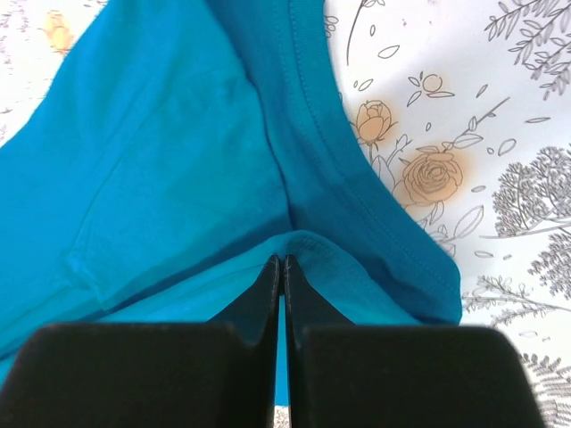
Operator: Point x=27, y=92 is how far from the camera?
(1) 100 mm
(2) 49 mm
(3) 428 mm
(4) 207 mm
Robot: 4
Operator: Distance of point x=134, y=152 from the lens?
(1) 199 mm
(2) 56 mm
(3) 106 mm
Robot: 1
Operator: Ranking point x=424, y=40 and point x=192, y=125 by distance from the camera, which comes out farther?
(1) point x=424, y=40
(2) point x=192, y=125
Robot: 2
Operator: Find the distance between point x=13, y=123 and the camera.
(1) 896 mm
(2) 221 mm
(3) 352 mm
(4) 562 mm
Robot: 2
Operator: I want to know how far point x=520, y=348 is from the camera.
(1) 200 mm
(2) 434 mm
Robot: 1
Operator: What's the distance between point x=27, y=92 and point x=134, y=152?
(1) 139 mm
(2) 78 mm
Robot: 2
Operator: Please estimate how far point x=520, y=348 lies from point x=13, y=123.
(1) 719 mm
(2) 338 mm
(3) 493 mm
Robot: 2
